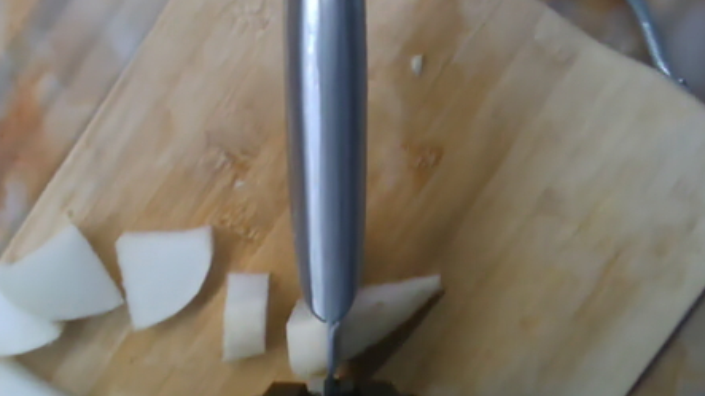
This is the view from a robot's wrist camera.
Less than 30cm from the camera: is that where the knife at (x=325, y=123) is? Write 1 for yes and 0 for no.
1
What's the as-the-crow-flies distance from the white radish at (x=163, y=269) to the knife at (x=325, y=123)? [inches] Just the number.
5.7
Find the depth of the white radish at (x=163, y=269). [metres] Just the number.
0.268
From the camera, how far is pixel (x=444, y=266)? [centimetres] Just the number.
28.4
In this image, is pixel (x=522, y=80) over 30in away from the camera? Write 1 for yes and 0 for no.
0
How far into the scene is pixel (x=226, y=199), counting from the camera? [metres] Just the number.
0.274
